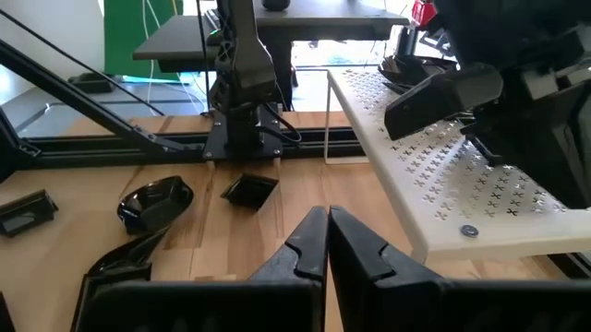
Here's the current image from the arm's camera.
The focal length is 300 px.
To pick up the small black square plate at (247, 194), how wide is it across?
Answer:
60mm
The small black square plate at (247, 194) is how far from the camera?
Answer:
418mm
